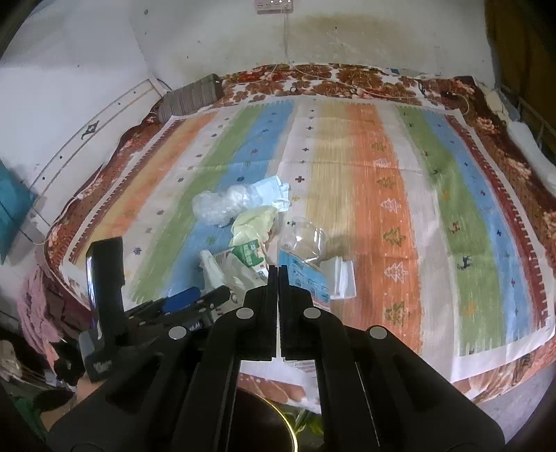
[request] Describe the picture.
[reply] A black gripper reaches over a multicoloured striped cloth with a patterned border, where a cluster of crumpled, mostly pale items lies near the middle.
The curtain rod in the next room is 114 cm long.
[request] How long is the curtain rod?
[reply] The curtain rod is 114 cm long.
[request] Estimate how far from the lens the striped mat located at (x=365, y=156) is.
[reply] 18.6 in.
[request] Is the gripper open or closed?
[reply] The gripper looks closed or nearly so, with its dark fingers close together.
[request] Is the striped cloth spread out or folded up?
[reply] The striped cloth is spread out.
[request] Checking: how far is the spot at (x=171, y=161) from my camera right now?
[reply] 25.2 in.
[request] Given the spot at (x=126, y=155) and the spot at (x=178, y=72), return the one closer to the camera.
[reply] The spot at (x=126, y=155).
